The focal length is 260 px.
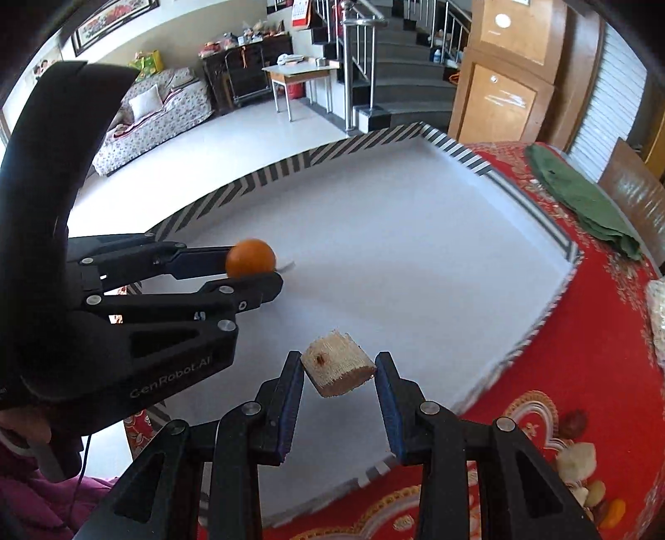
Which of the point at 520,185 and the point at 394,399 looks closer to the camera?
the point at 394,399

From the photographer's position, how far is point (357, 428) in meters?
0.130

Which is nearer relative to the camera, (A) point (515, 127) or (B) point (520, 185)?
(B) point (520, 185)

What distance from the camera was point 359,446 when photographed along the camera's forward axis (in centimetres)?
12.5

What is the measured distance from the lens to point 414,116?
1652 millimetres

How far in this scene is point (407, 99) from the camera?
5.650 feet

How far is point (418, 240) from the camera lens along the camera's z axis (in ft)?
0.625

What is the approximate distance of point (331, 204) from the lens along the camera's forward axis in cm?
21.2

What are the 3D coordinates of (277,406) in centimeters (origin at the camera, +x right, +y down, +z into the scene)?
(-1.9, 3.7, 7.9)

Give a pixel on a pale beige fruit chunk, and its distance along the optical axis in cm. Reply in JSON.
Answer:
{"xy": [337, 367], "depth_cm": 10.2}

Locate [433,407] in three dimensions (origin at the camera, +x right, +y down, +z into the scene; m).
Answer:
(0.033, 0.037, 0.074)

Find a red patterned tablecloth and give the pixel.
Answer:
(582, 332)

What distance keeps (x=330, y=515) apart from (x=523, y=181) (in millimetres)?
397

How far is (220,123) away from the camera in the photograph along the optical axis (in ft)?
6.812

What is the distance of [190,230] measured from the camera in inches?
7.51

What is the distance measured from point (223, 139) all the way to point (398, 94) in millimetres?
1591

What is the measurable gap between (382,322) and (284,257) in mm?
86

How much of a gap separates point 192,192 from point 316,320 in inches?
69.96
